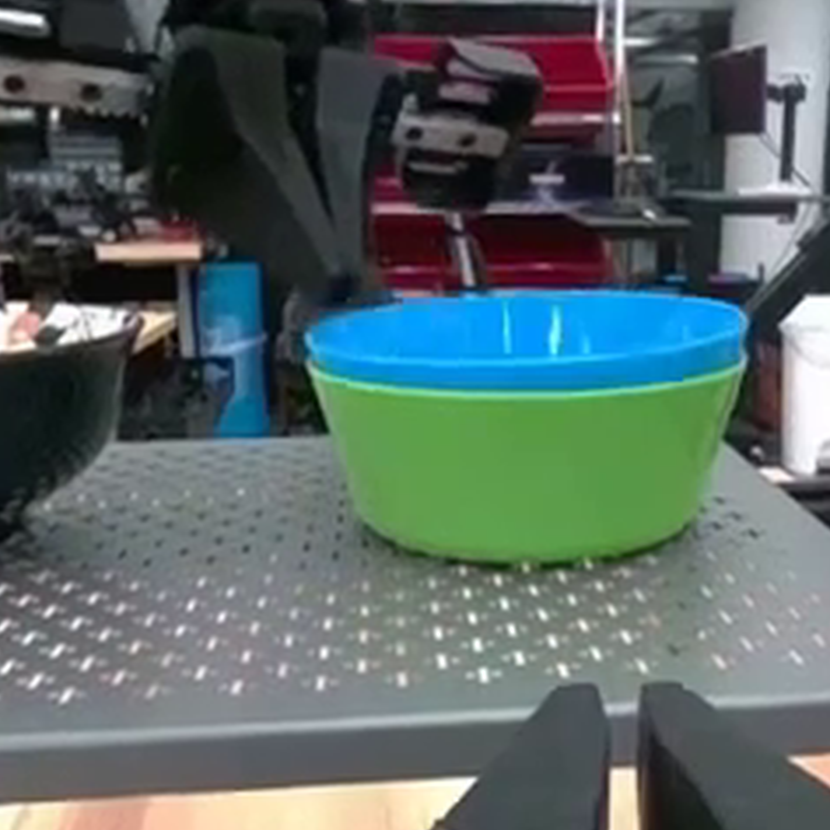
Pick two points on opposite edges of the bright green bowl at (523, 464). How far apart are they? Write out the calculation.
Real span ≈ 9.4 cm
Opposite edges: (345, 466), (709, 463)
Span in pixels = sqrt((709 - 345)^2 + (466 - 463)^2) = 364 px
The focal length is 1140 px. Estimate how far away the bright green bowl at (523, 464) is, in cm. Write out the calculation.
Distance = focal length * real span / span in pixels = 1140 * 9.4 / 364 = 29.4 cm
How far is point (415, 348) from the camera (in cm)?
35.0
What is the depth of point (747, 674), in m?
0.225
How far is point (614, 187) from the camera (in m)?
3.616
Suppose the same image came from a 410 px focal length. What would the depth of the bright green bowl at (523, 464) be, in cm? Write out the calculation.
Distance = focal length * real span / span in pixels = 410 * 9.4 / 364 = 10.6 cm
